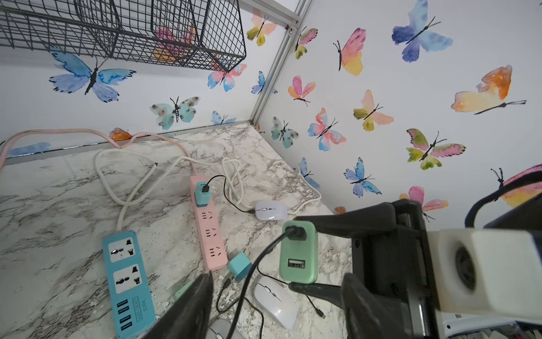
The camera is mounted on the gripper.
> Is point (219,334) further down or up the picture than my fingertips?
down
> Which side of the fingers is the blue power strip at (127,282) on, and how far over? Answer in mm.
left 241mm
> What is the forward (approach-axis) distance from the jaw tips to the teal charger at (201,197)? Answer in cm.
around 30.2cm
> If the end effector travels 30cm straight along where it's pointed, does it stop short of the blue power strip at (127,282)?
no
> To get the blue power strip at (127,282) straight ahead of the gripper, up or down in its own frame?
down
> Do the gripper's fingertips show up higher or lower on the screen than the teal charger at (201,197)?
lower
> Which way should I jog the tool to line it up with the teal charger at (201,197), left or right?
left
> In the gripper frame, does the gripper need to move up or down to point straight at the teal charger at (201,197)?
down
